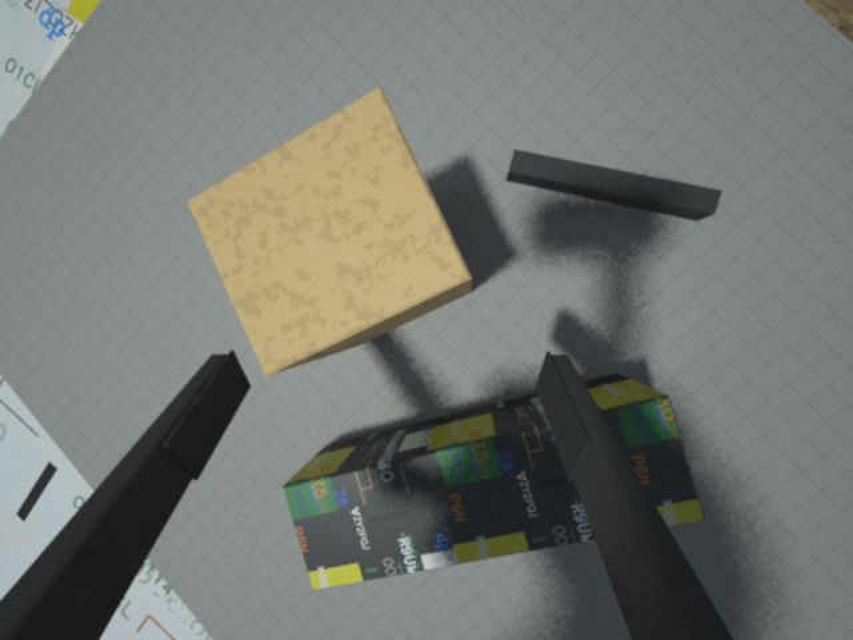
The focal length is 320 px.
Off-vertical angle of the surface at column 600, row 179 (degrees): 90
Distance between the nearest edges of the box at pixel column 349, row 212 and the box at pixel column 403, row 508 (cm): 4.4
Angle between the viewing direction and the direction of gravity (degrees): 8
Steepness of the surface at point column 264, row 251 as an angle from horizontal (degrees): 0
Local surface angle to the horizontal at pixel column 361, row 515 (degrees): 0
